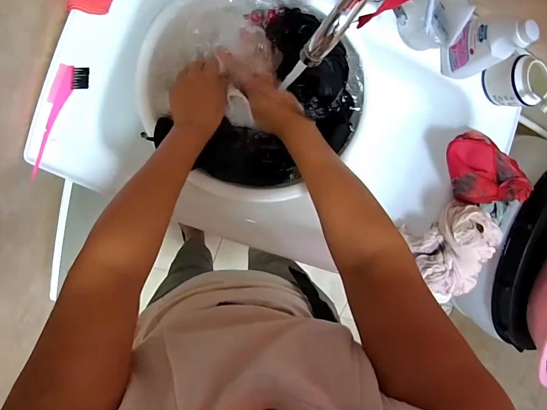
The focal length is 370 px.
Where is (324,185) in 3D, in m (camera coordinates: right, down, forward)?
(0.059, -0.022, 0.427)

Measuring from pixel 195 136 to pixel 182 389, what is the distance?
1.025 feet

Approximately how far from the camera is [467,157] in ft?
1.875

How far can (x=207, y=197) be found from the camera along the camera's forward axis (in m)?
0.528

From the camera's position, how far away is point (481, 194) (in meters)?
0.568

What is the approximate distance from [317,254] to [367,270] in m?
0.177

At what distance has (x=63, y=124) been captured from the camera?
1.653 feet

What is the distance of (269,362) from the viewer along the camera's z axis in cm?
29.3

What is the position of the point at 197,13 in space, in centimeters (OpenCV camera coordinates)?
(-11.2, -29.0, 50.4)

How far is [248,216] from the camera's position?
535 millimetres

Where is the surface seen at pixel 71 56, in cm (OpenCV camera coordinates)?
(-31.2, -22.7, 48.2)

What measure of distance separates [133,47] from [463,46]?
1.683ft

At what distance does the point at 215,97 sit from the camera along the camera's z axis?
19.34 inches

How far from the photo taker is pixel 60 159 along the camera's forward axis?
51.5cm

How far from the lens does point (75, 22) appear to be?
467mm

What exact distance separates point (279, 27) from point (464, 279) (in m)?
0.519
